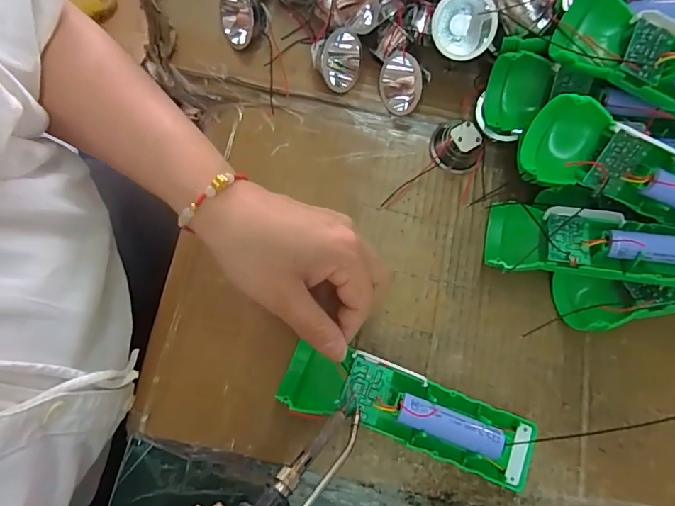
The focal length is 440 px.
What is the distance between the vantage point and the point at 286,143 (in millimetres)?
348

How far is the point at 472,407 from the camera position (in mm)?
279

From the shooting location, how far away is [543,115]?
0.257m

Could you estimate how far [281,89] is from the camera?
34.8cm

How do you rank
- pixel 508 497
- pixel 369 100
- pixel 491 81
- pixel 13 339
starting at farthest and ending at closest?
pixel 369 100 → pixel 491 81 → pixel 508 497 → pixel 13 339

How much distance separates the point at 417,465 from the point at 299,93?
0.284 metres

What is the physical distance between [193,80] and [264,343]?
0.215 meters

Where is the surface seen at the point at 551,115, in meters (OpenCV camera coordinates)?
(0.129, -0.082, 0.257)

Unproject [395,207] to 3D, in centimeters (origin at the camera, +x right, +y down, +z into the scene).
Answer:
(4.5, -3.4, 33.2)

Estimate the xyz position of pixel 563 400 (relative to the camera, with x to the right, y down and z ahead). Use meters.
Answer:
(0.152, 0.099, 0.288)

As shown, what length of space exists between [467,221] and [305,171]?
5.21 inches

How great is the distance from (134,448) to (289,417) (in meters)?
0.104

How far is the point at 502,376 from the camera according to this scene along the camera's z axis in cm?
29.4

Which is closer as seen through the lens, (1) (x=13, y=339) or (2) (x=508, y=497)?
(1) (x=13, y=339)

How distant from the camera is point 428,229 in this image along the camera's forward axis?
1.072 ft

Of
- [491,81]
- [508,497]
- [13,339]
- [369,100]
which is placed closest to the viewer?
[13,339]

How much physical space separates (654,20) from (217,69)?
297 millimetres

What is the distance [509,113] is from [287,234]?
197mm

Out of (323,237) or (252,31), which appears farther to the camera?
(252,31)

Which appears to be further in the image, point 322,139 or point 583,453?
point 322,139

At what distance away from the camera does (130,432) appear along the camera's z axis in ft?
0.955

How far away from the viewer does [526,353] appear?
29.7 cm

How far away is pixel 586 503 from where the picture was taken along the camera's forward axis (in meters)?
0.267
